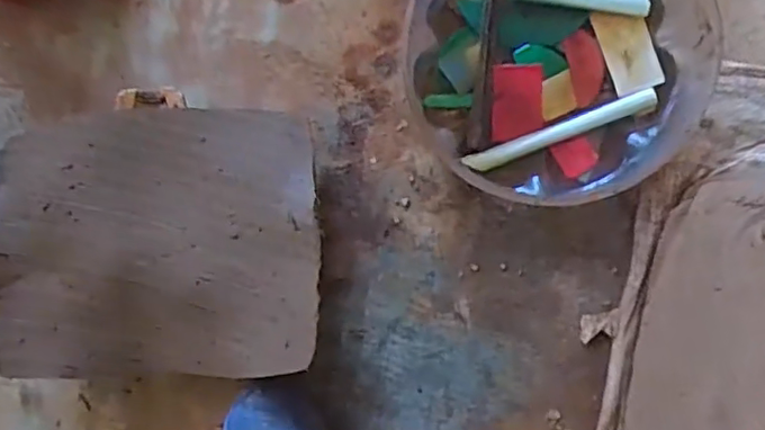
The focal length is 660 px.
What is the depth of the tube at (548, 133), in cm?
60.9
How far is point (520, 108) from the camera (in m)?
0.605
